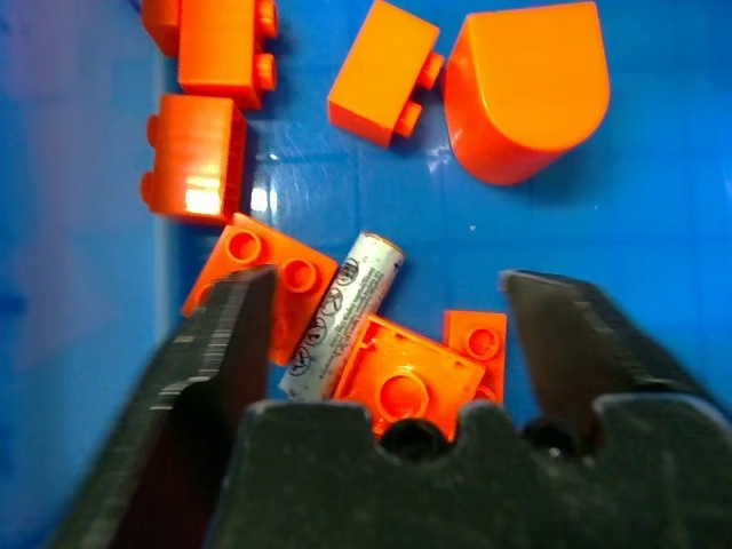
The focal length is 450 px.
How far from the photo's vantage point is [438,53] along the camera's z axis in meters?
0.134

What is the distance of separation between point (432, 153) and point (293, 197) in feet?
0.143

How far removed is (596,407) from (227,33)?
0.119 m

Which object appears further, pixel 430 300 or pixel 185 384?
pixel 430 300

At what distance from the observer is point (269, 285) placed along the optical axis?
0.116 meters

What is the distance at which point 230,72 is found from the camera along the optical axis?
0.116 m

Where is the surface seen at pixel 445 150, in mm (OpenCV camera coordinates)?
(26, -37, 135)

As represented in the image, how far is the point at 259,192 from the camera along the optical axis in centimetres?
13.0

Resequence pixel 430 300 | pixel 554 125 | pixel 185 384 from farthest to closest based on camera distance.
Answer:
pixel 430 300 > pixel 554 125 > pixel 185 384

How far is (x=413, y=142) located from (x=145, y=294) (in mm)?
88

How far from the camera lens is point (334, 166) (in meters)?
0.133

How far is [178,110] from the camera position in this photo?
11.6 centimetres

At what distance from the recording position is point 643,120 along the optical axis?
5.43 inches

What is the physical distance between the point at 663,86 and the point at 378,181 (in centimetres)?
9.5

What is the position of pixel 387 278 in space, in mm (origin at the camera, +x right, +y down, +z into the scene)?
(7, 1, 122)

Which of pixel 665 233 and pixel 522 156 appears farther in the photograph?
pixel 665 233

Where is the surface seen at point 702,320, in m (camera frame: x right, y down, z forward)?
(0.102, 0.014, 0.133)

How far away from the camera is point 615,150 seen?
137 mm

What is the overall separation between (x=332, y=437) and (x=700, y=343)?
0.129 meters

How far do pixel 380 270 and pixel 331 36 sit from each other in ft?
0.240

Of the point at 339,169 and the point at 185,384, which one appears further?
the point at 339,169

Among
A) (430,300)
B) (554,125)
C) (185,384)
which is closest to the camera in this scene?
(185,384)

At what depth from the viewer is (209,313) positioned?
0.085 m
